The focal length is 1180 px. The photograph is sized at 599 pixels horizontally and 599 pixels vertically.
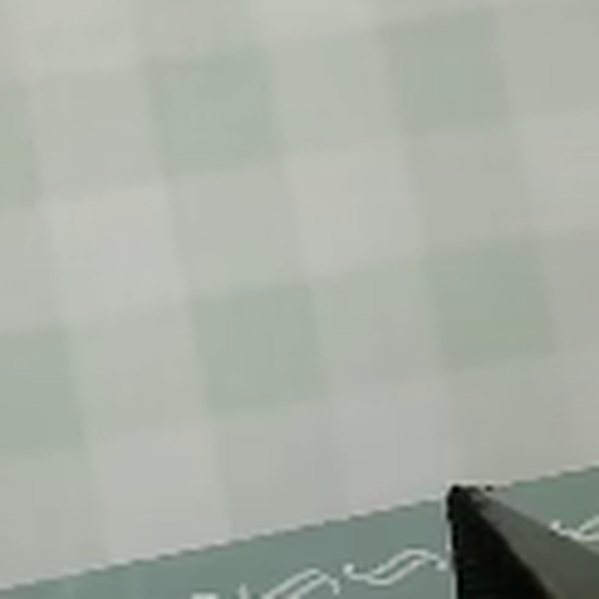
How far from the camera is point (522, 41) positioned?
0.38 m

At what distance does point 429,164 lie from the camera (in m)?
0.38

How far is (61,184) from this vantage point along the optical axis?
0.36 metres

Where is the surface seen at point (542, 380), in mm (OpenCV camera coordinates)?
(77, 26, 378)

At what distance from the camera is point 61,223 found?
1.175 ft

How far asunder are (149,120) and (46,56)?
3.7cm

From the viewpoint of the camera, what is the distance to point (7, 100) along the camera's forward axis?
35.8 cm

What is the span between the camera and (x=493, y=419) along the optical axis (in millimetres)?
375

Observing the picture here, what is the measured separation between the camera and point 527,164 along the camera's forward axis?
38.1cm

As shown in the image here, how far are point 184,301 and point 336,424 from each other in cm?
6.1

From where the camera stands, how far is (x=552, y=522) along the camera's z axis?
0.38 meters

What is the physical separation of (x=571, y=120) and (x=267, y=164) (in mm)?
99

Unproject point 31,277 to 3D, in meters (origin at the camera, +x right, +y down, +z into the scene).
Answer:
(-0.081, -0.007, 0.356)

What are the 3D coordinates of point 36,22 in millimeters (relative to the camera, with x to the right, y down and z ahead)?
(-80, -85, 361)

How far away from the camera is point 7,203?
356 mm

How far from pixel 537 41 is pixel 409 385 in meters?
0.12

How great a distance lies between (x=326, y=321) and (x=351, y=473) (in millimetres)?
48

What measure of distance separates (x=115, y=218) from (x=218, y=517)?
3.84 inches
